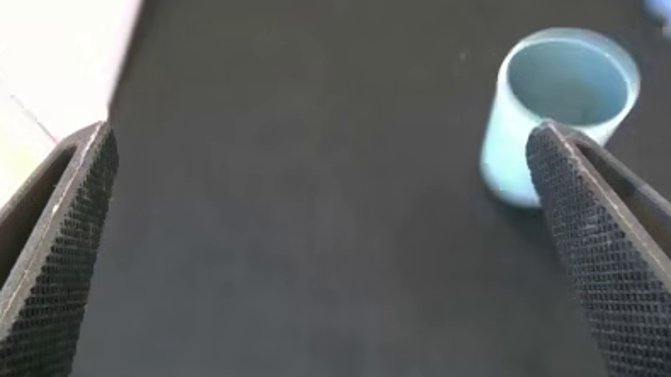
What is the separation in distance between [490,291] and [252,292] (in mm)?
155

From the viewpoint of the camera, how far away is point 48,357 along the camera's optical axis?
84mm

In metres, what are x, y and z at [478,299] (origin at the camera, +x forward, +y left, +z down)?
(0.363, -0.089, 0.070)

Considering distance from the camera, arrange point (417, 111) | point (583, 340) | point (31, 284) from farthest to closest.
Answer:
point (417, 111)
point (583, 340)
point (31, 284)

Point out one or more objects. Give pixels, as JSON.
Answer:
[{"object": "teal-green cup", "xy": [559, 112]}]

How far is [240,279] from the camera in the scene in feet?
1.25

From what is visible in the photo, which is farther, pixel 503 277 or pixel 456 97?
pixel 456 97

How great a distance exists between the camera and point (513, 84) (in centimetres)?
36.1

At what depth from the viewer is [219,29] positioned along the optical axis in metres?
0.51

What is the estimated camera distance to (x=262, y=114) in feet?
1.49

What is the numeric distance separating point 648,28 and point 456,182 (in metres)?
0.21

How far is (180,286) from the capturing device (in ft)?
1.25

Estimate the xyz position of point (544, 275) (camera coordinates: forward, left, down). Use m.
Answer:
(0.368, -0.131, 0.055)

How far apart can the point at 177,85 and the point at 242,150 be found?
3.97 inches

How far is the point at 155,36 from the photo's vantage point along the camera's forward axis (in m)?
0.52

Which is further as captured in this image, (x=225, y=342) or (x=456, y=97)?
(x=456, y=97)

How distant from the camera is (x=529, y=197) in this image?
38.4cm
